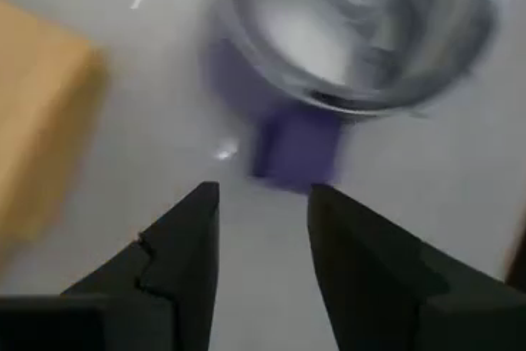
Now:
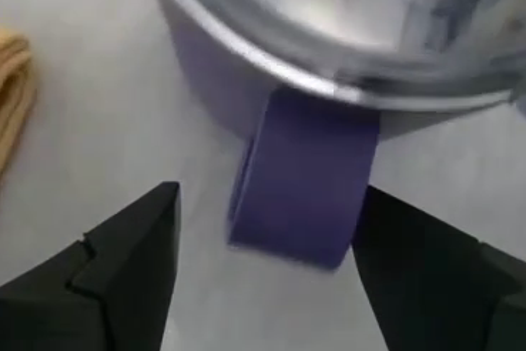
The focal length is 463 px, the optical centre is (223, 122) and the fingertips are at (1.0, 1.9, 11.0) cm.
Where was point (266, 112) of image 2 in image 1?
[273, 107]
